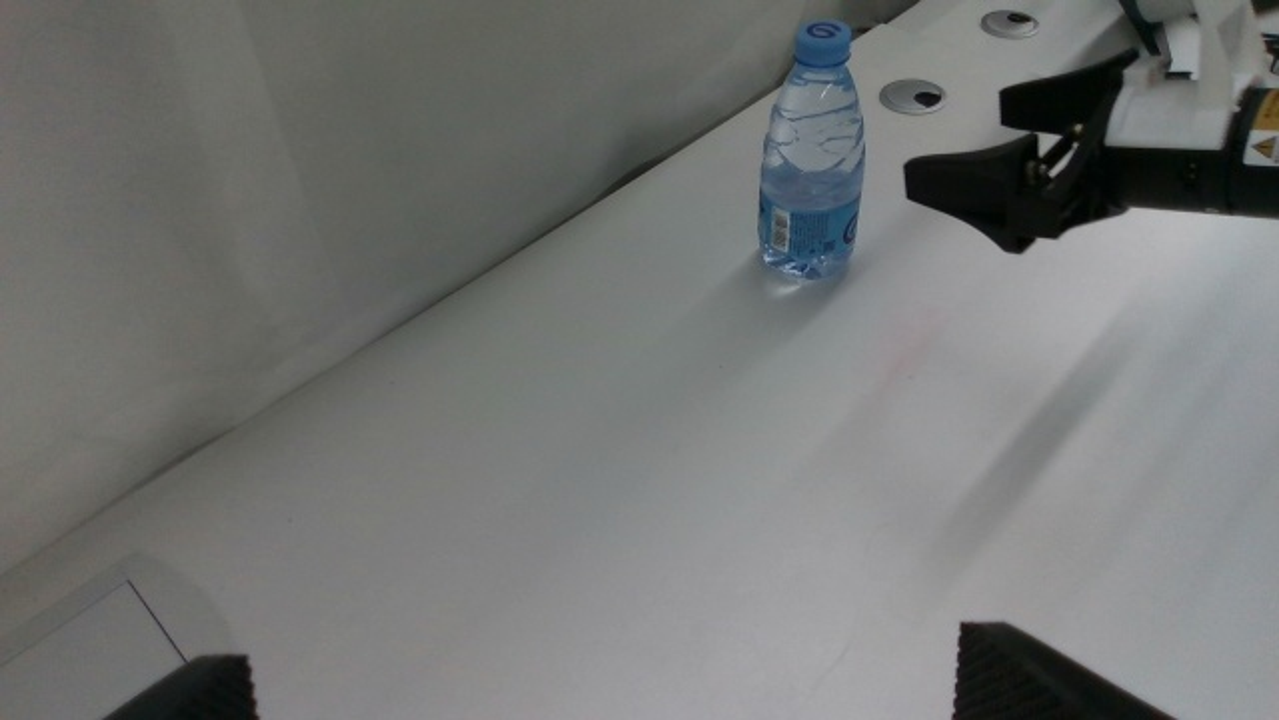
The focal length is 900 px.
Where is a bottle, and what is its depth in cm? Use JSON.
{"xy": [810, 151], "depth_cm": 52.5}
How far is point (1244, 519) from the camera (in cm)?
44.8
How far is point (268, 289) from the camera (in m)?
0.496
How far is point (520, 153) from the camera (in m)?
0.596
